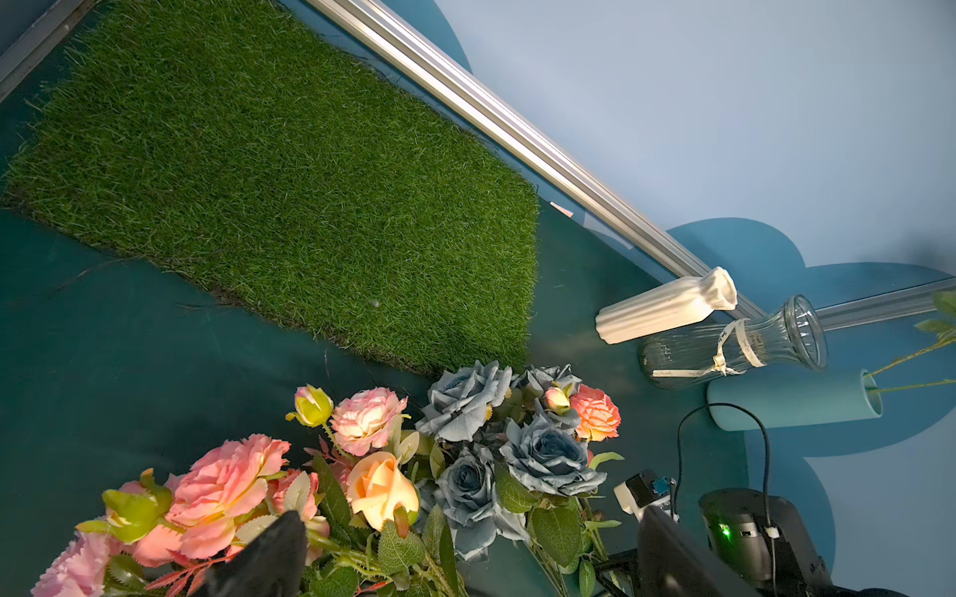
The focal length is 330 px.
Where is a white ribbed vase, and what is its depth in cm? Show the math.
Pixel: (682, 301)
Endpoints: (659, 286), (671, 328)
Span in the image = √((671 − 659)² + (328 − 286)²) = 44 px
Actual span ≈ 5.6 cm
Distance = focal length × actual span / span in the image = 330 × 5.6 / 44 = 42.0 cm
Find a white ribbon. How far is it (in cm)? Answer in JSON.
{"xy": [735, 326], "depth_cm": 47.2}
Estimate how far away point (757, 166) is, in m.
0.45
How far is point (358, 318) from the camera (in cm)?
34.1
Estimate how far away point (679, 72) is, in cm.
37.6
